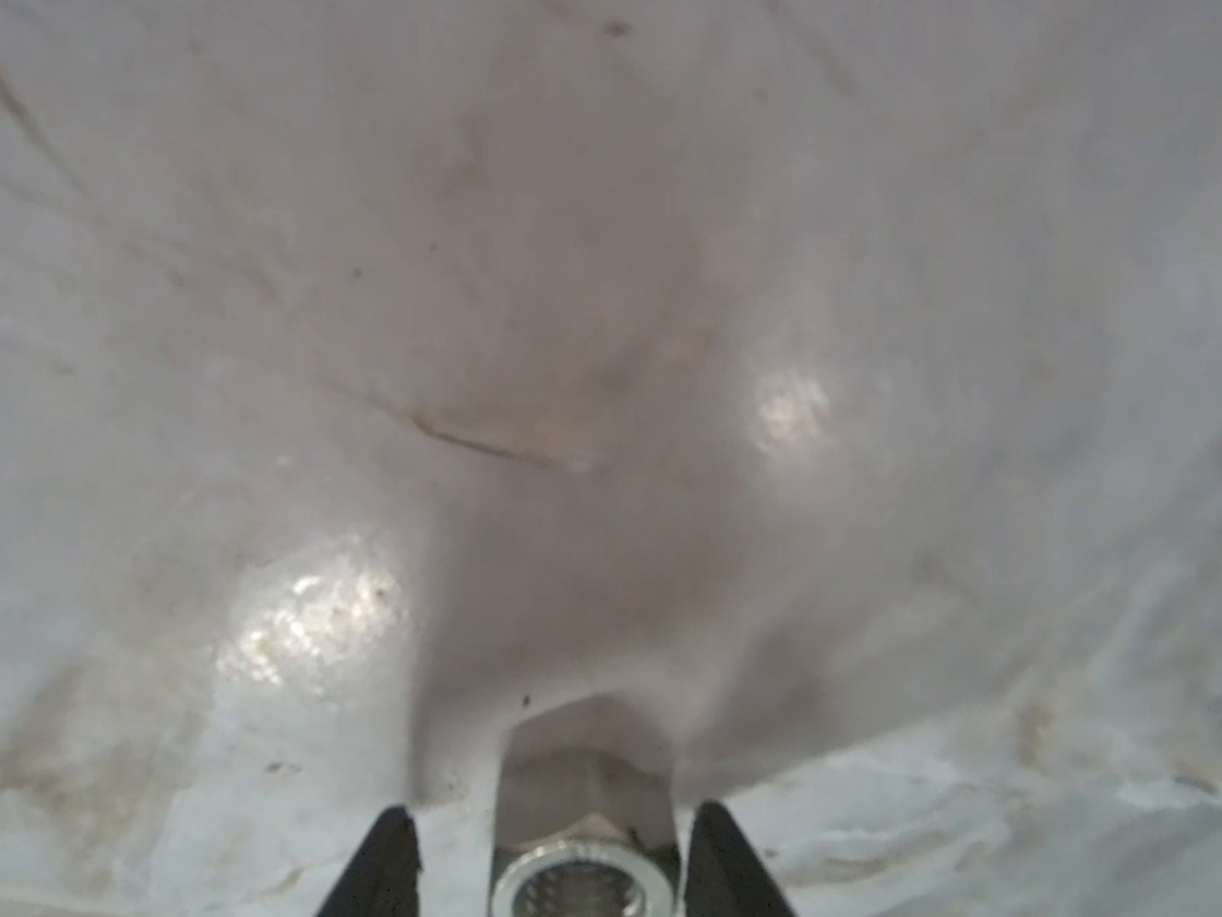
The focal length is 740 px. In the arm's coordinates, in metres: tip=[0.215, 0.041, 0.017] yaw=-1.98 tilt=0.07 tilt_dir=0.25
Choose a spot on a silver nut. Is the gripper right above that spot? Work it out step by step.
Silver nut: at (582, 894)
Going straight down, the gripper lands at: (547, 848)
Offset right in the picture: about 0.005 m
Offset up in the picture: about -0.006 m
Picture right, in the arm's axes = (cos(yaw), sin(yaw)) = (cos(-1.98), sin(-1.98)) = (-0.398, -0.917)
Picture up, in the arm's axes = (-sin(yaw), cos(yaw)) = (0.917, -0.398)
Move = offset right * picture right + offset up * picture up = 0.005 * (-0.398, -0.917) + (-0.006) * (0.917, -0.398) = (-0.007, -0.002) m
Goal = tip + move = (0.215, 0.041) + (-0.007, -0.002) = (0.208, 0.039) m
Length of the move = sqrt((-0.007)^2 + (-0.002)^2) = 0.007 m
Lined up (within 0.02 m)? 0.007 < 0.02, so yes
